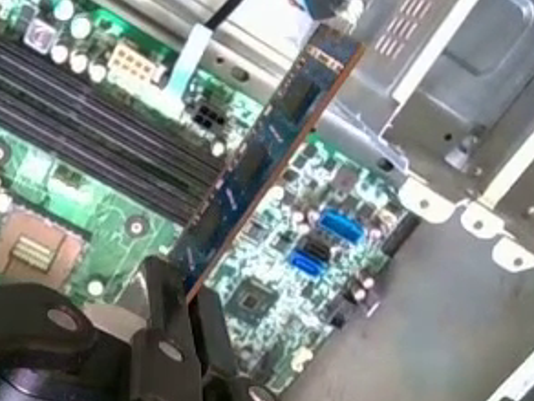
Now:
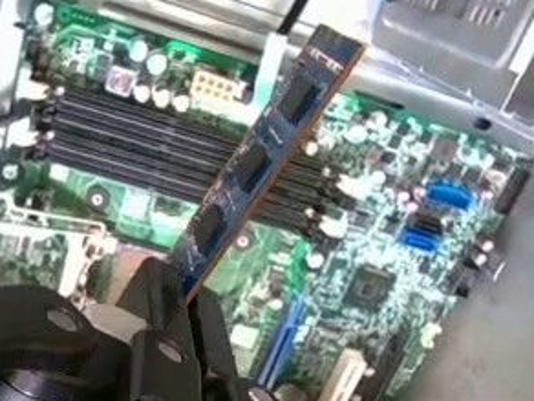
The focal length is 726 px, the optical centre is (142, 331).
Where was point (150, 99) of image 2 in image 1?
[67, 62]
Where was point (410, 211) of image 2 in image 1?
[302, 233]
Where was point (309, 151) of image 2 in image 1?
[216, 151]
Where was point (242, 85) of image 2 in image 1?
[161, 69]
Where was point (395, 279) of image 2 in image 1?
[278, 297]
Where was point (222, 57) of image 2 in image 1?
[147, 37]
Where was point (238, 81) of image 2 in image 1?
[158, 65]
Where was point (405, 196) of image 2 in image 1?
[299, 217]
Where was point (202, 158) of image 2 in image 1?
[109, 134]
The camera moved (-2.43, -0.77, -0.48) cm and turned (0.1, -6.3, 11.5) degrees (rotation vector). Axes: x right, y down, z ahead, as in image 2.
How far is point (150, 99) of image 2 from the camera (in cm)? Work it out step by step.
In image 1: (67, 62)
Lens distortion: small
With the camera's turn undone = (67, 62) rotated by (-0.1, 6.3, -11.5) degrees = (95, 78)
Disparity in x = 95 - 150 = -55 px
Pixels from centre = 95 - 142 = -47 px
Depth = (focal length * move right - pixels from centre * move ahead) / disparity = (726 * (-2.43) - (-47) * (-0.48)) / (-55) = (-1764.18 - 22.56) / (-55) = -1786.74 / (-55) = 32.5 cm
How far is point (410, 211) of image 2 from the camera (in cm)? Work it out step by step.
In image 1: (302, 233)
Lens distortion: small
With the camera's turn undone = (302, 233) rotated by (-0.1, 6.3, -11.5) degrees = (364, 192)
Disparity in x = 364 - 410 = -46 px
Pixels from centre = 364 - 142 = 222 px
Depth = (focal length * move right - pixels from centre * move ahead) / disparity = (726 * (-2.43) - 222 * (-0.48)) / (-46) = (-1764.18 - (-106.56)) / (-46) = -1657.62 / (-46) = 36.0 cm
